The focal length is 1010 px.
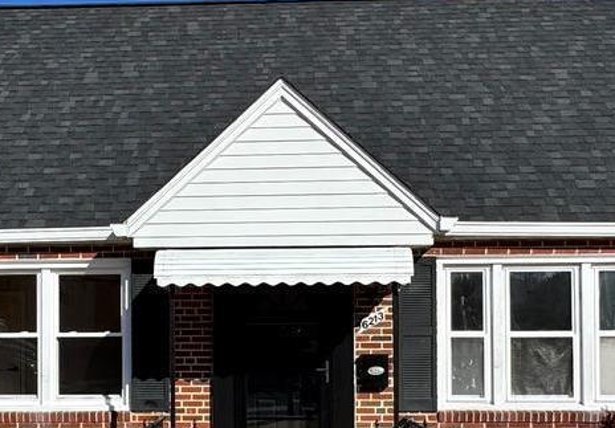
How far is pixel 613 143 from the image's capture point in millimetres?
10629

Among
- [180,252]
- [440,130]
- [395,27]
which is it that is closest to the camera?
[180,252]

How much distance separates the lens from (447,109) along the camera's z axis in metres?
11.2

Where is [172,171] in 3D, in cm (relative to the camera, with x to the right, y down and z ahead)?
(-140, -44, 1041)

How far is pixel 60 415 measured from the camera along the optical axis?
9714 mm

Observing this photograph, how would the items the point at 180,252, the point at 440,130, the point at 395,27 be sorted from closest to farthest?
the point at 180,252, the point at 440,130, the point at 395,27

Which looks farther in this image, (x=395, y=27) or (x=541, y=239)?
(x=395, y=27)

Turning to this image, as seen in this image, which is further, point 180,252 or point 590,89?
point 590,89

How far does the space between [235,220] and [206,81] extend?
330 centimetres

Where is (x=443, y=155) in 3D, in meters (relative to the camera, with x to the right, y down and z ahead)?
(1.41, -0.60, 10.50)

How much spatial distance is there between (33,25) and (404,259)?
679 cm

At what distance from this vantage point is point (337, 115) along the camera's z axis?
439 inches

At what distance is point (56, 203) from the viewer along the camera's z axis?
391 inches

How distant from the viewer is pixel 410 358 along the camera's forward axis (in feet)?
31.7

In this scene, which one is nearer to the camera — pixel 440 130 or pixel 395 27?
pixel 440 130

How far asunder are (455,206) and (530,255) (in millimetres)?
867

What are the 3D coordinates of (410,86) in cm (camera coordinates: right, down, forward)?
(118, -146, 1164)

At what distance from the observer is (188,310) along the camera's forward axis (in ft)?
32.2

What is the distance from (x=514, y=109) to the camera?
1119cm

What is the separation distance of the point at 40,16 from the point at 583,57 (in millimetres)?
6993

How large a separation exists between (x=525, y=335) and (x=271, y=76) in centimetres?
433

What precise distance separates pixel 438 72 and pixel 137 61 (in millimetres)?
3632

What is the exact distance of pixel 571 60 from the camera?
1206 centimetres
